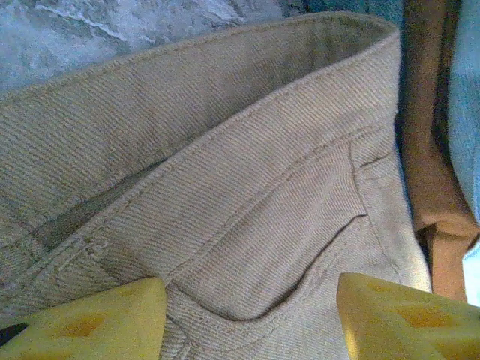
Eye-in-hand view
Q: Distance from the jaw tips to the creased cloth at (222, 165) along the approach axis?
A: 2.2 centimetres
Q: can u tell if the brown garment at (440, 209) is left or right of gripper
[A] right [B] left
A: A
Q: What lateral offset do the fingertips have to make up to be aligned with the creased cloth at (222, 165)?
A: 0.9 centimetres to the left
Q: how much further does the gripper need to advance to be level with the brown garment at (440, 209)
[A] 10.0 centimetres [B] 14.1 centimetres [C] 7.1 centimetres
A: C
